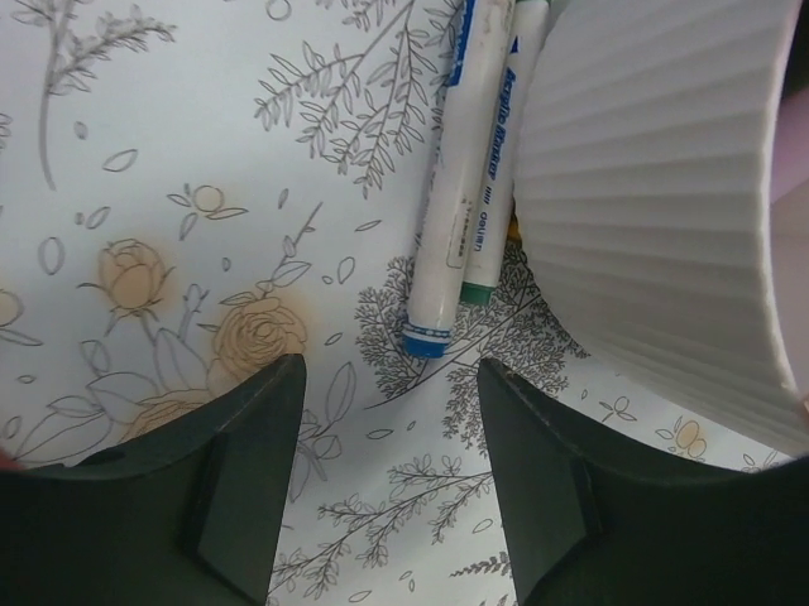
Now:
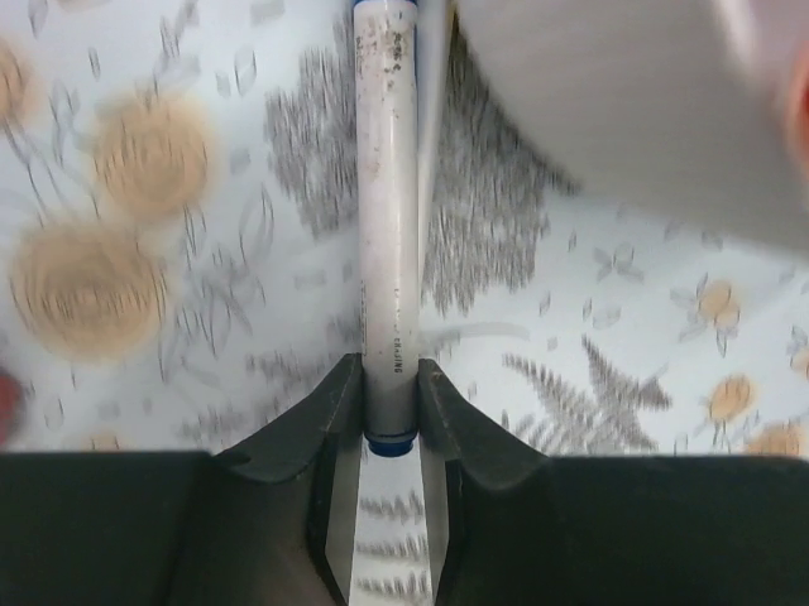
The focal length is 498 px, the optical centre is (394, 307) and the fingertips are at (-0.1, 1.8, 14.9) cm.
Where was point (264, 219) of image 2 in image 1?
[348, 382]
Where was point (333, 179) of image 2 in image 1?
[406, 349]
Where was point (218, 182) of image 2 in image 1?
[312, 354]
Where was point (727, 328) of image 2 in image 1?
[697, 455]
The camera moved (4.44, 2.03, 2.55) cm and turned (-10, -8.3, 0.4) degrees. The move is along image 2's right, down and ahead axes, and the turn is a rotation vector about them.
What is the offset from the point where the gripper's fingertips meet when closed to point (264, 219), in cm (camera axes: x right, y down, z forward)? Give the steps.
Match in image 1: (348, 382)
Lens distortion: small
With the camera's turn undone = (348, 382) rotated by (10, 8.3, -0.4) degrees = (421, 294)
Parallax in x = 421 − 264 = 157 px
Pixels from centre = 421 − 394 = 27 px
Depth = (focal length × move right − pixels from centre × move ahead) ÷ parallax = (498 × 4.44 − 27 × 2.55) ÷ 157 = (2211.12 − 68.85) ÷ 157 = 2142.27 ÷ 157 = 13.6 cm
Right of the camera = (x − centre x) × depth ÷ focal length = (264 − 394) × 13.6 ÷ 498 = -3.6 cm
Down from the camera = (y − centre y) × depth ÷ focal length = (219 − 307) × 13.6 ÷ 498 = -2.4 cm
From the fingertips = (right, down, depth) − fingertips = (-3.6, -2.4, 13.6) − (-0.1, 1.8, 14.9) = (-3.5, -4.2, -1.3) cm
Between the fingers? no
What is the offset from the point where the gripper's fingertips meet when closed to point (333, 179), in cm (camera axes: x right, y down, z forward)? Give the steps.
Match in image 1: (406, 349)
Lens distortion: small
With the camera's turn undone = (406, 349) rotated by (10, 8.3, -0.4) degrees = (479, 261)
Parallax in x = 479 − 333 = 146 px
Pixels from centre = 479 − 394 = 85 px
Depth = (focal length × move right − pixels from centre × move ahead) ÷ parallax = (498 × 4.44 − 85 × 2.55) ÷ 146 = (2211.12 − 216.75) ÷ 146 = 1994.37 ÷ 146 = 13.7 cm
Right of the camera = (x − centre x) × depth ÷ focal length = (333 − 394) × 13.7 ÷ 498 = -1.7 cm
Down from the camera = (y − centre y) × depth ÷ focal length = (179 − 307) × 13.7 ÷ 498 = -3.5 cm
From the fingertips = (right, down, depth) − fingertips = (-1.7, -3.5, 13.7) − (-0.1, 1.8, 14.9) = (-1.6, -5.3, -1.2) cm
Between the fingers? no
